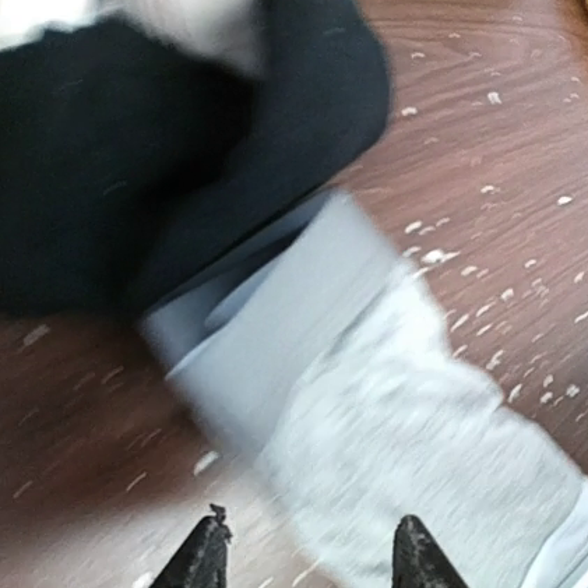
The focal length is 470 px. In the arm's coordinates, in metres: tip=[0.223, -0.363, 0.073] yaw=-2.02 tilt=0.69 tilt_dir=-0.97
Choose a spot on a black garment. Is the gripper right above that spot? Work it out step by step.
Black garment: pixel (133, 158)
Spot straight below the gripper: (239, 476)
Offset right in the picture: about -0.040 m
Offset up in the picture: about 0.095 m
Picture right, in the arm's axes = (cos(yaw), sin(yaw)) = (cos(-2.02), sin(-2.02)) = (-0.434, -0.901)
Picture up, in the arm's axes = (-sin(yaw), cos(yaw)) = (0.901, -0.434)
Move = offset right * picture right + offset up * picture up = -0.040 * (-0.434, -0.901) + 0.095 * (0.901, -0.434) = (0.103, -0.005) m
Target = tip + move = (0.223, -0.363) + (0.103, -0.005) = (0.326, -0.368) m
Distance to move = sqrt(0.103^2 + (-0.005)^2) = 0.103 m
Lined up (within 0.02 m)? 0.103 >= 0.02, so no
